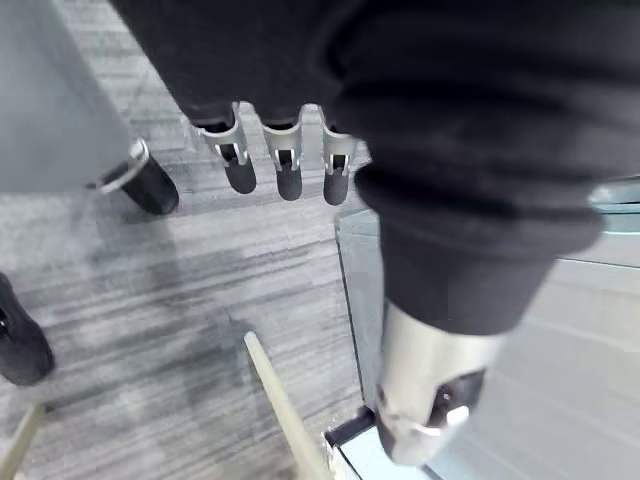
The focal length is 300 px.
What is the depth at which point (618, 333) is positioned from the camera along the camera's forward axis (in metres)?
0.23

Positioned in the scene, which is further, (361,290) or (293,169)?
(361,290)

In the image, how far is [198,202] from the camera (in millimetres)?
552

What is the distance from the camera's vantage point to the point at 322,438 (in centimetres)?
71.6

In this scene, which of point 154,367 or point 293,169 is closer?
point 293,169

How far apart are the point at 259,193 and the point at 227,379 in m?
0.38

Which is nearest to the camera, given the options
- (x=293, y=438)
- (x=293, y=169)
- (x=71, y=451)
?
(x=293, y=169)

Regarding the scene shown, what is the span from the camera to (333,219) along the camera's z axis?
67.0 cm

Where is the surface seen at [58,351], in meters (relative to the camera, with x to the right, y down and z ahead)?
(-0.436, 0.164, 0.485)

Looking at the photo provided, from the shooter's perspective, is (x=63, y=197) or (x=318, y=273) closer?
(x=63, y=197)

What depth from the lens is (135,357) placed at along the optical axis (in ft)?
1.75

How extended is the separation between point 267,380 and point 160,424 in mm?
243

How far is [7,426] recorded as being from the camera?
18.13 inches

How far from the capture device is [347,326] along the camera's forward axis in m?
0.72

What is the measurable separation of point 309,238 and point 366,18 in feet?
2.00

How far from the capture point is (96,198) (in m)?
0.49

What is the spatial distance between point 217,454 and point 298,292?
36.0cm

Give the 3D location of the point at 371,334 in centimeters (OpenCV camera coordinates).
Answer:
(9.0, 17.5, 62.0)

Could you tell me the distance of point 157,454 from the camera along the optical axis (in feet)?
1.84

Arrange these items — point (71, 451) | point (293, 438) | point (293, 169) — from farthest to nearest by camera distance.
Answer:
point (71, 451) → point (293, 438) → point (293, 169)

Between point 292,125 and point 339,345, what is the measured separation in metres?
0.66

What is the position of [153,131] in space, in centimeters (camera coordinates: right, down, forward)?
(-29.4, -20.0, 50.8)

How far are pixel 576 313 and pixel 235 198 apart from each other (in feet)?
1.73
